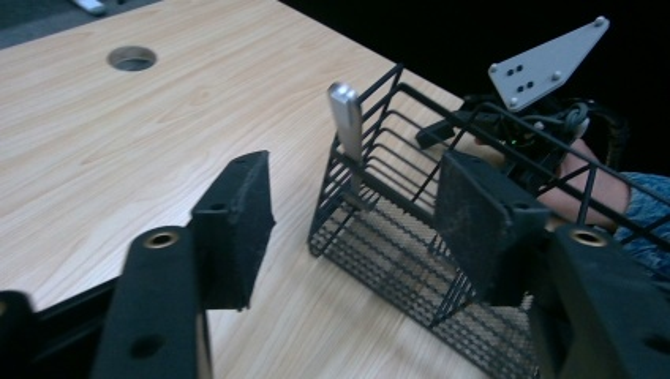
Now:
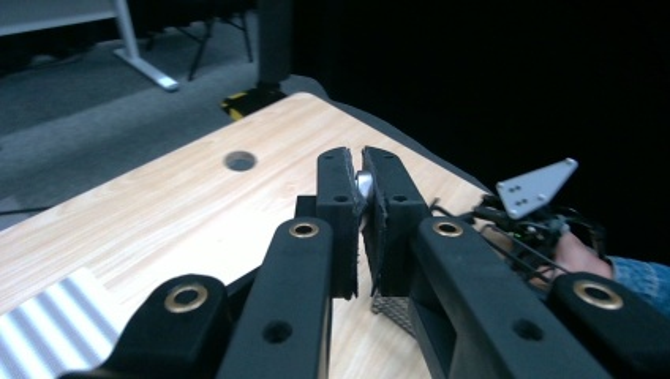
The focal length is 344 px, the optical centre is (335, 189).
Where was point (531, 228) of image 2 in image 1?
[539, 124]
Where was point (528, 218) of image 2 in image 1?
[532, 111]
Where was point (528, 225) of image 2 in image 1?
[535, 119]
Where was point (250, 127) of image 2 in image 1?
[153, 17]
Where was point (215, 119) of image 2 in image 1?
hidden
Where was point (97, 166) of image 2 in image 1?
hidden
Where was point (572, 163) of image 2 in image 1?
[603, 23]
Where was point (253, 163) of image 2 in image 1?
[152, 61]
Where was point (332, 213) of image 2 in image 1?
on the gripper
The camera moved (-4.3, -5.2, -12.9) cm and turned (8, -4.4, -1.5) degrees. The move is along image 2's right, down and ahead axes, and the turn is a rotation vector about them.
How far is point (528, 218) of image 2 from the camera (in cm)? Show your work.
In image 1: (532, 111)
Lens distortion: small
Corrected for the turn = (532, 111) rotated by (-8, 4.4, 1.5) degrees = (566, 163)
Disparity in y = 163 − 218 = -55 px
Pixels from centre = 163 − 189 = -26 px
Depth = (focal length × move down − pixels from centre × move ahead) ÷ disparity = (344 × (-5.2) − (-26) × (-12.9)) ÷ (-55) = (-1788.8 − 335.4) ÷ (-55) = -2124.2 ÷ (-55) = 38.6 cm
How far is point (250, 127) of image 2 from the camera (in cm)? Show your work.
In image 1: (153, 17)
Lens distortion: small
Corrected for the turn = (153, 17) rotated by (-8, 4.4, 1.5) degrees = (198, 74)
Disparity in y = 74 − 127 = -53 px
Pixels from centre = 74 − 189 = -115 px
Depth = (focal length × move down − pixels from centre × move ahead) ÷ disparity = (344 × (-5.2) − (-115) × (-12.9)) ÷ (-53) = (-1788.8 − 1483.5) ÷ (-53) = -3272.3 ÷ (-53) = 61.7 cm
